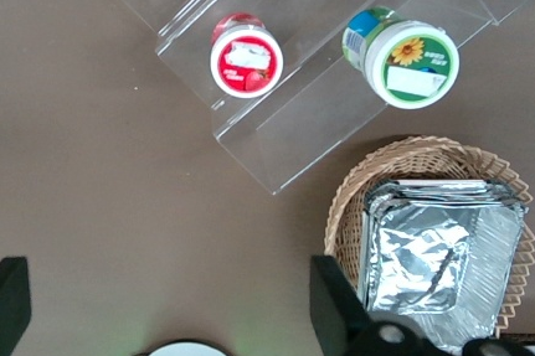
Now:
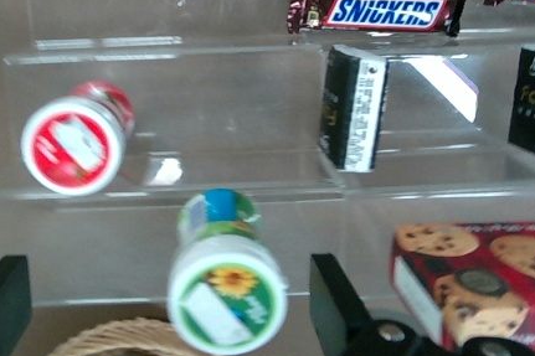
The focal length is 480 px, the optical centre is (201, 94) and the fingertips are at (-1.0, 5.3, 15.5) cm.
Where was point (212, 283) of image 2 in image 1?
[396, 62]
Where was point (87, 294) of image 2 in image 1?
[322, 148]
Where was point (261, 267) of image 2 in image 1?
[418, 30]
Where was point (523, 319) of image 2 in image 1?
out of view
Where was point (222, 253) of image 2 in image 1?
[388, 41]
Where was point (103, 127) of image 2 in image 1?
[254, 34]
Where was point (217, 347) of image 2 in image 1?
[430, 98]
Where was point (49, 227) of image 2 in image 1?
[269, 124]
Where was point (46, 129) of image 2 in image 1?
[224, 63]
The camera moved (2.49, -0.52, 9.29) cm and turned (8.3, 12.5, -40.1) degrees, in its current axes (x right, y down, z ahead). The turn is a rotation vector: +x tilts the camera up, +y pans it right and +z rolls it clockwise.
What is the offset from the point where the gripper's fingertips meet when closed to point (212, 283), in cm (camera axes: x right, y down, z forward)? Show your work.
Match in image 1: (396, 62)
Lens distortion: small
Without the rotation = (396, 62) rotated by (-8.3, -12.5, 40.1) degrees = (246, 220)
Shift in y = 220 − 283 = -63 px
Pixels from centre = 220 − 94 = 126 px
Depth = (focal length × move down − pixels from centre × move ahead) ÷ shift = (480 × (-0.52) − 126 × 9.29) ÷ (-63) = (-249.6 − 1170.54) ÷ (-63) = -1420.14 ÷ (-63) = 22.5 cm
Right of the camera = (x − centre x) × depth ÷ focal length = (212 − 201) × 22.5 ÷ 480 = 0.5 cm
Down from the camera = (y − centre y) × depth ÷ focal length = (283 − 94) × 22.5 ÷ 480 = 8.9 cm
From the fingertips = (right, down, depth) − fingertips = (0.5, 8.9, 22.5) − (-1.0, 5.3, 15.5) = (1.5, 3.6, 7.0) cm
Is that point where the fingertips would close? no
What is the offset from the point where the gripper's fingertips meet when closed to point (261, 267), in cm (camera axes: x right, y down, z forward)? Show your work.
Match in image 1: (418, 30)
Lens distortion: small
Without the rotation = (418, 30) rotated by (-8.3, -12.5, 40.1) degrees = (279, 208)
Shift in y = 208 − 267 = -59 px
Pixels from centre = 208 − 94 = 114 px
Depth = (focal length × move down − pixels from centre × move ahead) ÷ shift = (480 × (-0.52) − 114 × 9.29) ÷ (-59) = (-249.6 − 1059.06) ÷ (-59) = -1308.66 ÷ (-59) = 22.2 cm
Right of the camera = (x − centre x) × depth ÷ focal length = (261 − 201) × 22.2 ÷ 480 = 2.8 cm
Down from the camera = (y − centre y) × depth ÷ focal length = (267 − 94) × 22.2 ÷ 480 = 8.0 cm
From the fingertips = (right, down, depth) − fingertips = (2.8, 8.0, 22.2) − (-1.0, 5.3, 15.5) = (3.8, 2.7, 6.7) cm
Is that point where the fingertips would close? no
